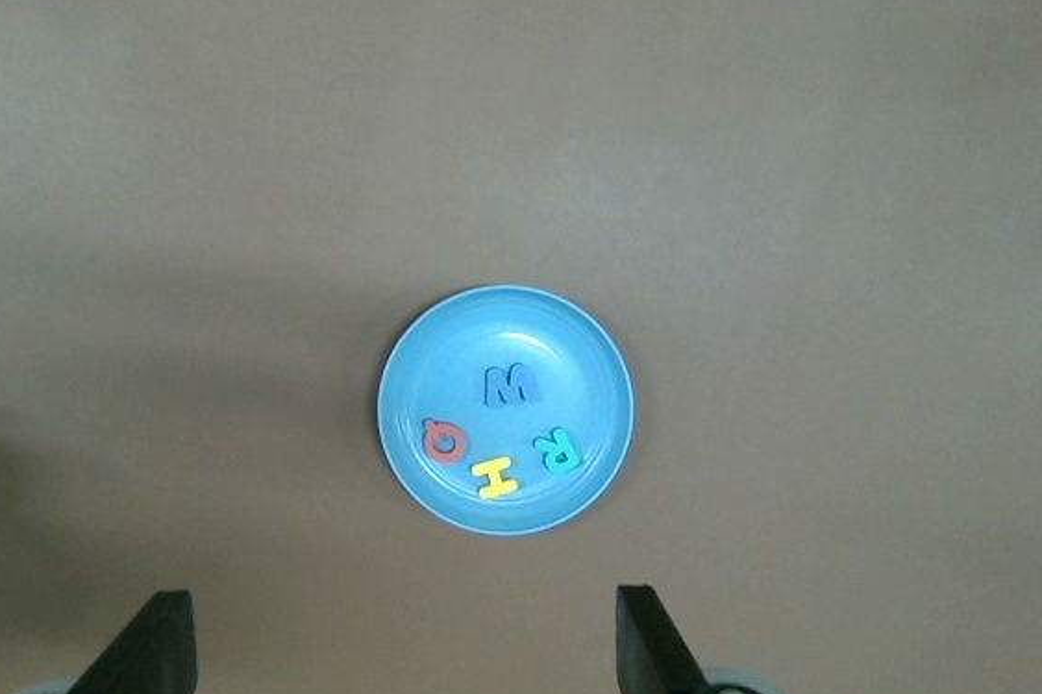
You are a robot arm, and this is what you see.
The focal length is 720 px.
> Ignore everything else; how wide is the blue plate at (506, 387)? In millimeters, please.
That'd be about 196 mm.
